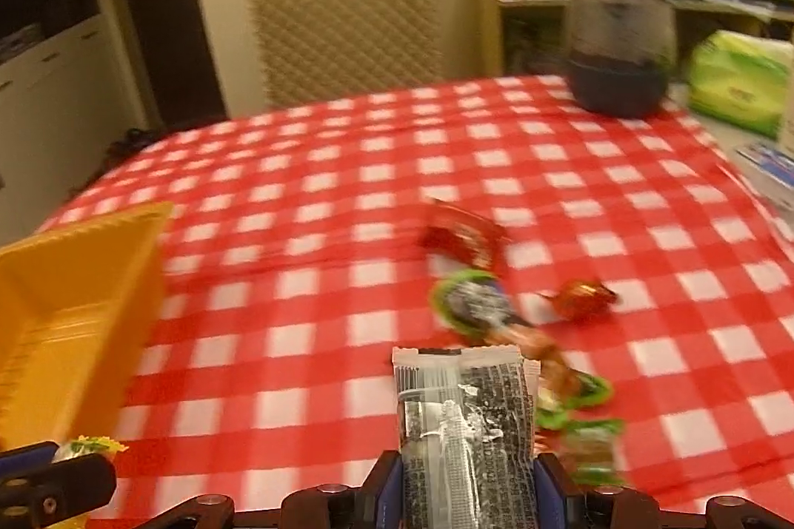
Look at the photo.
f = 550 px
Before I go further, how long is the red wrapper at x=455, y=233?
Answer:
It comes to about 5.9cm.
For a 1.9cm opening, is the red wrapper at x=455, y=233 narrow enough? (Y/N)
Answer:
N.
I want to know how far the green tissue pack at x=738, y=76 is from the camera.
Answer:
It's 52.9cm away.
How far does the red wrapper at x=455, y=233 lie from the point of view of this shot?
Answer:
About 36.5cm.
